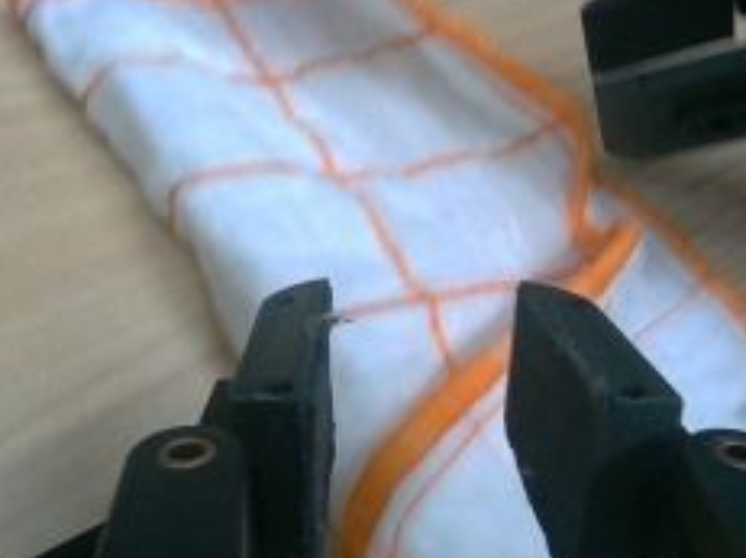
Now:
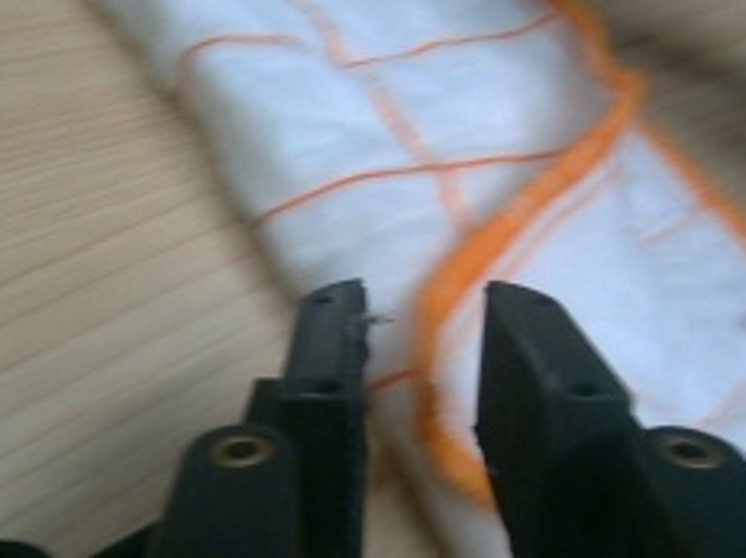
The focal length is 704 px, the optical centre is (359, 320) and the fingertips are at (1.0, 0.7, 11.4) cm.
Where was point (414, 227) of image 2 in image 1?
[403, 364]
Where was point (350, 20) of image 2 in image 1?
[344, 136]
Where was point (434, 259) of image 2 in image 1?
[417, 400]
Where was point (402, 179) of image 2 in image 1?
[393, 310]
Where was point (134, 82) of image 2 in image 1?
[128, 207]
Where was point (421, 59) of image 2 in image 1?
[417, 180]
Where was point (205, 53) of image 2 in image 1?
[193, 188]
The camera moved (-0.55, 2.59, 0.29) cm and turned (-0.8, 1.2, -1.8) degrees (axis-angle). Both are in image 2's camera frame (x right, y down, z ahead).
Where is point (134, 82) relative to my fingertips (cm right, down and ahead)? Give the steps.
In image 1: (128, 207)
Lens distortion: small
Corrected for the turn = (128, 207) rotated by (0.8, -1.2, 1.8) degrees = (115, 189)
Disparity in y = 189 - 82 = 107 px
Pixels from centre = 189 - 320 = -131 px
Depth = (focal length * move down - pixels from centre * move ahead) / disparity = (704 * 2.59 - (-131) * 0.29) / 107 = (1823.36 - (-37.99)) / 107 = 1861.35 / 107 = 17.4 cm
Right of the camera = (x - centre x) * depth / focal length = (134 - 359) * 17.4 / 704 = -5.6 cm
Down from the camera = (y - centre y) * depth / focal length = (82 - 320) * 17.4 / 704 = -5.9 cm
Offset = (right, down, depth) - fingertips = (-5.6, -5.9, 17.4) - (1.0, 0.7, 11.4) = (-6.6, -6.6, 6.0) cm
Between the fingers? no
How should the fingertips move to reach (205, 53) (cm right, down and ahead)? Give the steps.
In image 1: (193, 188)
Lens distortion: small
Corrected for the turn = (193, 188) rotated by (0.8, -1.2, 1.8) degrees = (181, 172)
Disparity in y = 172 - 53 = 119 px
Pixels from centre = 172 - 320 = -148 px
Depth = (focal length * move down - pixels from centre * move ahead) / disparity = (704 * 2.59 - (-148) * 0.29) / 119 = (1823.36 - (-42.92)) / 119 = 1866.28 / 119 = 15.7 cm
Right of the camera = (x - centre x) * depth / focal length = (205 - 359) * 15.7 / 704 = -3.4 cm
Down from the camera = (y - centre y) * depth / focal length = (53 - 320) * 15.7 / 704 = -6.0 cm
Offset = (right, down, depth) - fingertips = (-3.4, -6.0, 15.7) - (1.0, 0.7, 11.4) = (-4.4, -6.7, 4.3) cm
Between the fingers? no
